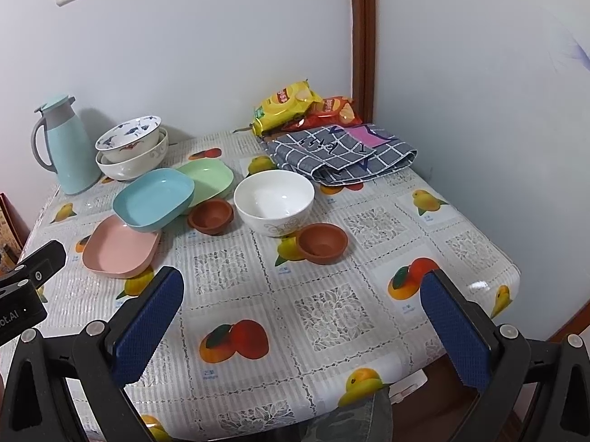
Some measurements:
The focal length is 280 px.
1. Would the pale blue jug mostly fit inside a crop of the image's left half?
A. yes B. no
A
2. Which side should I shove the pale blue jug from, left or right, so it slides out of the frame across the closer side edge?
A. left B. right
B
